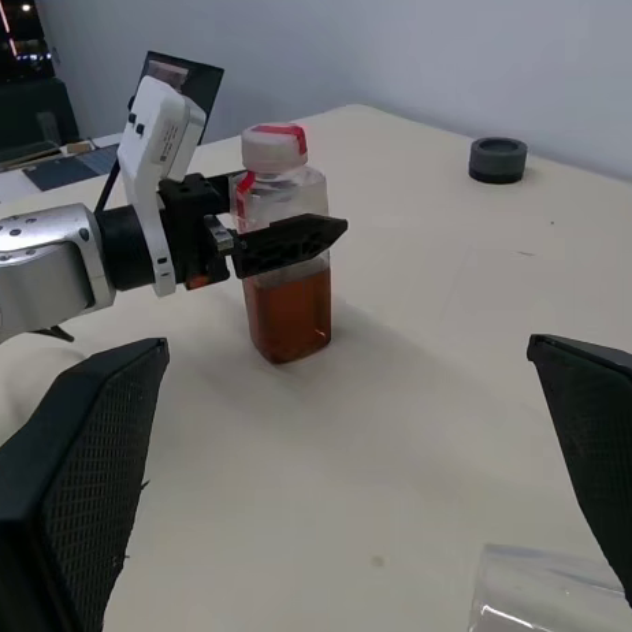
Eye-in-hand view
### Does the bottle need to move down or up in the image so that it reaches the white cap near (272, 147)?
Up

### Compared with 80 mm, is the white cap near (272, 147) narrower? Return a boolean.
True

